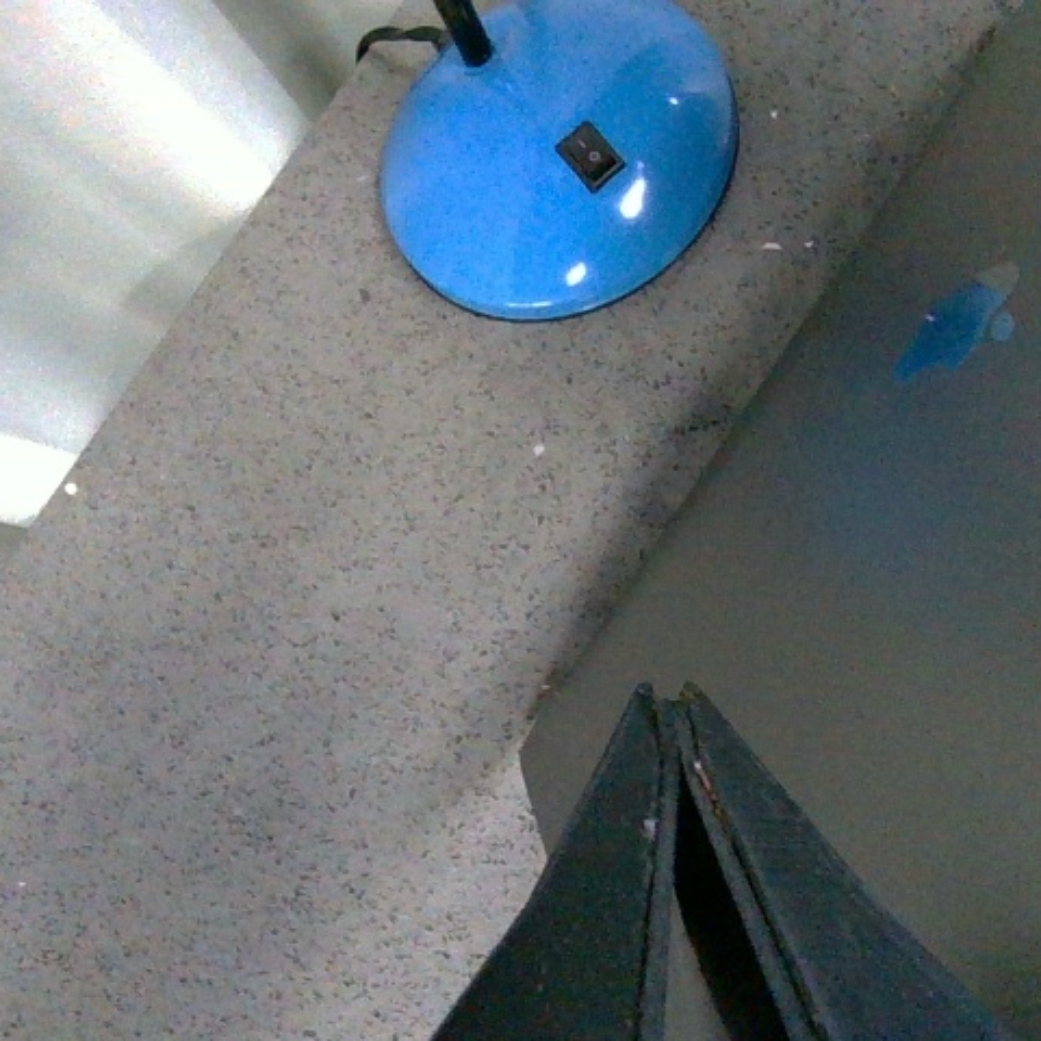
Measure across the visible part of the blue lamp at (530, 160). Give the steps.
True size ≈ 13.7 cm
Endpoints: (384, 160), (734, 160)
Size in pixels = 734 - 384 = 350 px
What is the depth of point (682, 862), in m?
0.084
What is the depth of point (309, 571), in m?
0.324
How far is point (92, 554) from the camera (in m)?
0.353
